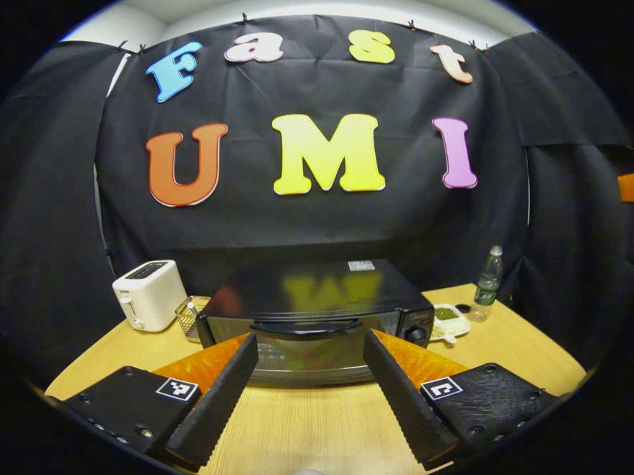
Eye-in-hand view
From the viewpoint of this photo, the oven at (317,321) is 266 millimetres away.
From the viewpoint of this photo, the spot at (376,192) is 670 millimetres away.
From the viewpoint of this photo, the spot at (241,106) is 616 millimetres away.
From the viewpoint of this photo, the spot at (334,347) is 282 millimetres away.
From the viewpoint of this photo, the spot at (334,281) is 377 millimetres away.
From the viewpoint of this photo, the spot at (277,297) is 328 millimetres away.
